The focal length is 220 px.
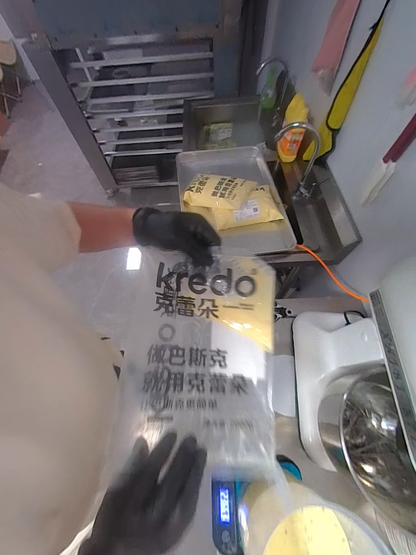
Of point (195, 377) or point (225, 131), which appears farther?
point (225, 131)

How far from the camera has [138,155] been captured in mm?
1868

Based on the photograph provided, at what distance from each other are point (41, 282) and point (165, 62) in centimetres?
174.3

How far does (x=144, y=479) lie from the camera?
229mm

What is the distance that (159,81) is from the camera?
1457 mm

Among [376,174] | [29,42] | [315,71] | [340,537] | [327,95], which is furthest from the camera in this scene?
[29,42]

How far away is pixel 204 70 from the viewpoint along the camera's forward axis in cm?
138.1

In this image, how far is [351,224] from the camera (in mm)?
700

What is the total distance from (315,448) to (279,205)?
2.618 ft

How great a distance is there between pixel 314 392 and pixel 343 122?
83.9 centimetres

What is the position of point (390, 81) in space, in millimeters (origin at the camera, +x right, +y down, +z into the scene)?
(476, -513, 567)

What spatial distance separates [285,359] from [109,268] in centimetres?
143.9

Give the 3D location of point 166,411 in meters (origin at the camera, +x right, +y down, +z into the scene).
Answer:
(-0.053, 0.171, 0.276)

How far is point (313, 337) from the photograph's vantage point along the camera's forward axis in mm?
606

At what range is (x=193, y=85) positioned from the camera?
1522 mm

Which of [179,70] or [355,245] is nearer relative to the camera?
[355,245]

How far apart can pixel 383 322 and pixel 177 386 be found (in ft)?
1.121

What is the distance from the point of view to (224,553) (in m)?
0.442

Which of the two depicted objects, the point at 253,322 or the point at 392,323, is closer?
the point at 253,322

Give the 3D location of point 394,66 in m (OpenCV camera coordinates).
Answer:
(0.471, -0.534, 0.548)

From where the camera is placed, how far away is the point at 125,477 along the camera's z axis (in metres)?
0.233

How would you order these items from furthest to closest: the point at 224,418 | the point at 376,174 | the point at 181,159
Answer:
the point at 181,159 > the point at 376,174 > the point at 224,418

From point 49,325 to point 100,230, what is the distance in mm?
170
